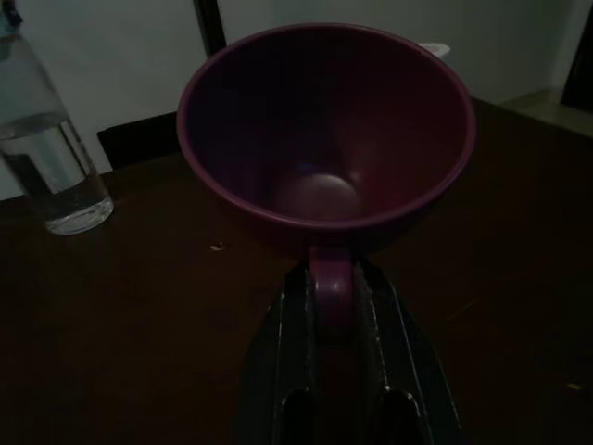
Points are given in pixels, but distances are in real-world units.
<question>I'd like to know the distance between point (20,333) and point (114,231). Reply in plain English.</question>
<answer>The distance separating point (20,333) and point (114,231) is roughly 121 mm.</answer>
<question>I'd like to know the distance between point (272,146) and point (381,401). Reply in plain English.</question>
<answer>The distance separating point (272,146) and point (381,401) is roughly 123 mm.</answer>
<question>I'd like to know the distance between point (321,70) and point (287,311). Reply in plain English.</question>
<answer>The distance separating point (321,70) and point (287,311) is roughly 105 mm.</answer>
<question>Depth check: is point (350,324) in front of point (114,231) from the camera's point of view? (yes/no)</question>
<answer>Yes</answer>
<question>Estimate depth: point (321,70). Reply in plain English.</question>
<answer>From where the picture was taken, point (321,70) is about 150 mm away.</answer>
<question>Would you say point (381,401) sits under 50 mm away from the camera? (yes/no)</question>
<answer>No</answer>
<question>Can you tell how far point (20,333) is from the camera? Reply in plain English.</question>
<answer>Seen from the camera, point (20,333) lies at a depth of 280 mm.</answer>
